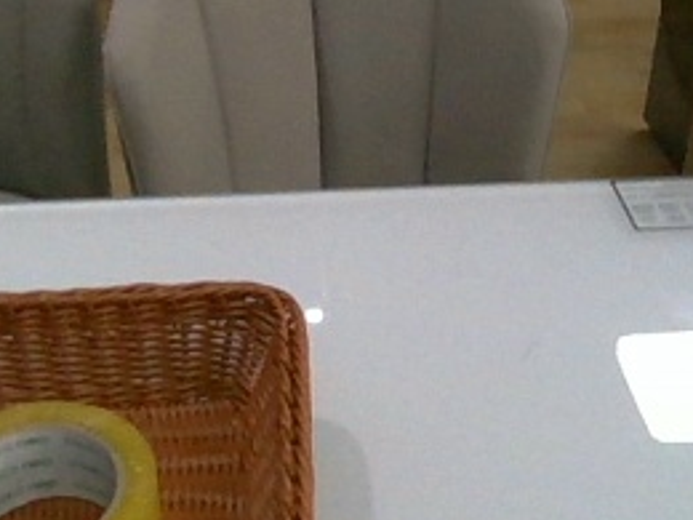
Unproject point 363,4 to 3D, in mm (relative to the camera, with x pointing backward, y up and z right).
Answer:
(-1043, 251, 17)

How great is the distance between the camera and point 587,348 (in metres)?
0.699

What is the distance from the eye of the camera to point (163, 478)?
0.555m

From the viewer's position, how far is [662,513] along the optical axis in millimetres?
574

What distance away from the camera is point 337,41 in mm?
1056

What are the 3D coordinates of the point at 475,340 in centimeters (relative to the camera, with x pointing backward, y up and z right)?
(-70.5, -5.3, 8.6)

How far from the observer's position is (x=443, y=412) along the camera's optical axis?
2.094ft

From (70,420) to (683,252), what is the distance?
0.487 m

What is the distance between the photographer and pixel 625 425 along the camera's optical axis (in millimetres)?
635

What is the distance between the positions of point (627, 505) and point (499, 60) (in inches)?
21.40

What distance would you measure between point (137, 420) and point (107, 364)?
0.036 metres

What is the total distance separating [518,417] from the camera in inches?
25.12

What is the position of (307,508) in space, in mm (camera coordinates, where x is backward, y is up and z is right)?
(-428, -100, -16)

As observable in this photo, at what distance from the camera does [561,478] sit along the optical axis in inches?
23.41

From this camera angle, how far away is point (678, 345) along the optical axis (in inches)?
27.72
